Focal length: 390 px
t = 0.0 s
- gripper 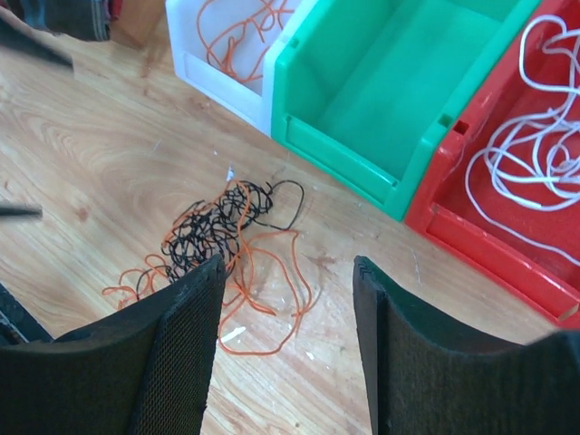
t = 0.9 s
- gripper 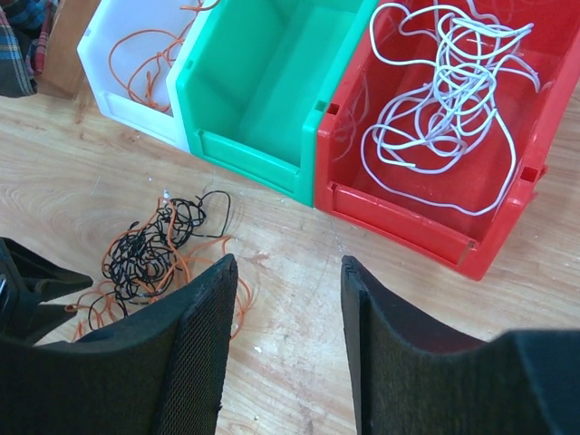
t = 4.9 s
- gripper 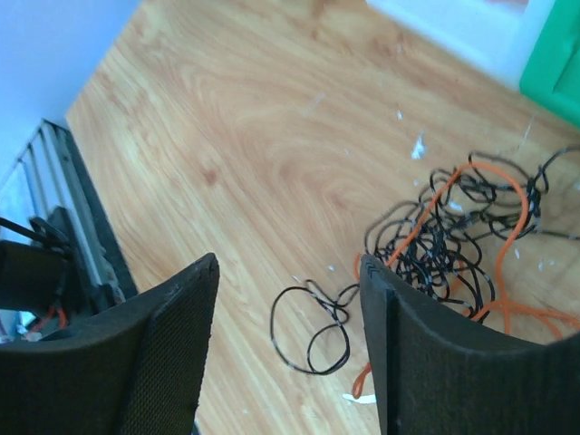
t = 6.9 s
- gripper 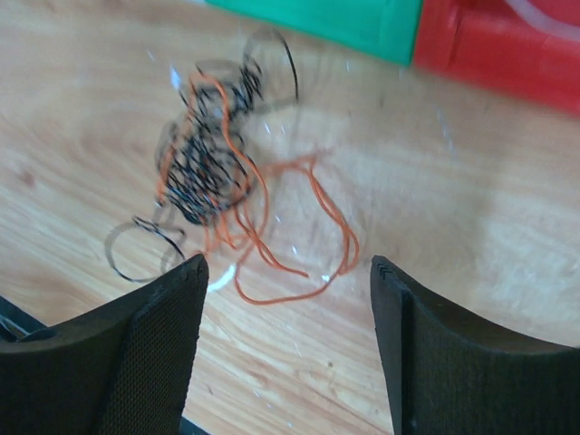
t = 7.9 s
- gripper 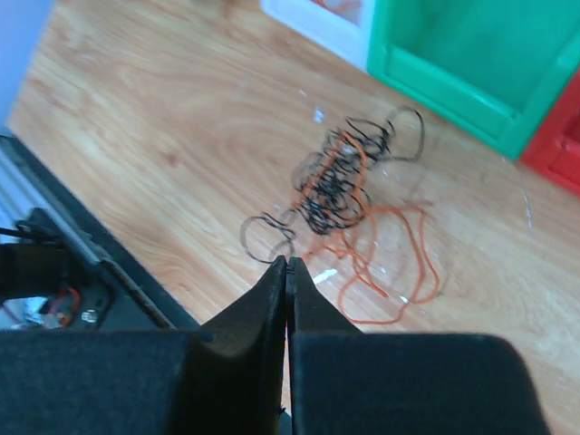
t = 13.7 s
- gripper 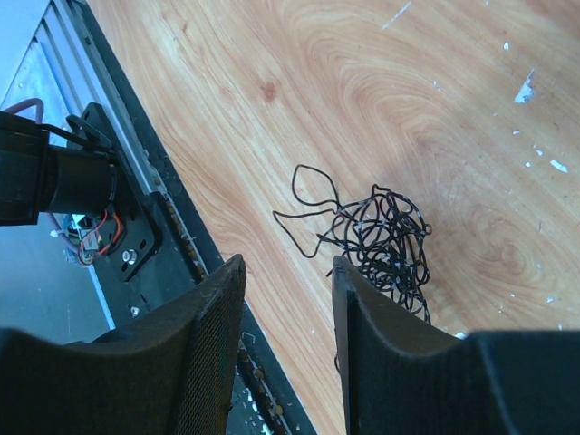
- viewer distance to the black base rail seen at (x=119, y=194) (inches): 15.3
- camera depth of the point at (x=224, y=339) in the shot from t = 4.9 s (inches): 10.5
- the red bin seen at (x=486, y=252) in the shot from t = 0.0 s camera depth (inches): 8.8
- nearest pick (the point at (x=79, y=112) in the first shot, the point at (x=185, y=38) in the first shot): point at (x=185, y=38) in the first shot
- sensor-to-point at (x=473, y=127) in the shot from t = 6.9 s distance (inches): 7.4
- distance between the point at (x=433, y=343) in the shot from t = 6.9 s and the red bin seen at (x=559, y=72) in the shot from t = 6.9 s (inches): 4.8
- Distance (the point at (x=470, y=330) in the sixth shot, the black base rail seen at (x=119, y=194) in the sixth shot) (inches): 13.1
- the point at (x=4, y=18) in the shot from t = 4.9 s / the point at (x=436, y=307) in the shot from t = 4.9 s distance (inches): 24.9
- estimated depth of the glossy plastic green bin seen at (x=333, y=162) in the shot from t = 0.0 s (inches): 10.8
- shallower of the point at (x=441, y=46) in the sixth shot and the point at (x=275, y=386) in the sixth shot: point at (x=441, y=46) in the sixth shot
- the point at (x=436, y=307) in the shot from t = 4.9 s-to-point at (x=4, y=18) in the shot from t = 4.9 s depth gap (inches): 16.1
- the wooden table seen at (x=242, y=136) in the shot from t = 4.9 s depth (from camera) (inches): 12.6
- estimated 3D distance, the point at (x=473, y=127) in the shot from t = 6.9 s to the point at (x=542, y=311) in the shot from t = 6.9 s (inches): 3.7
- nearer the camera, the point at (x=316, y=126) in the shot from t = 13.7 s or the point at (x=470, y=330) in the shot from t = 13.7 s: point at (x=470, y=330) in the shot from t = 13.7 s
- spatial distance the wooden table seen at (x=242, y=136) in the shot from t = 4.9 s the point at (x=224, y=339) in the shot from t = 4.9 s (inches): 6.2
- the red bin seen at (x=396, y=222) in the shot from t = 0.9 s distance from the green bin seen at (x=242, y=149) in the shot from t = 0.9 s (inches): 5.0
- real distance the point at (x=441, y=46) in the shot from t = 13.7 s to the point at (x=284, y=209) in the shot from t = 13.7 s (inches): 5.7
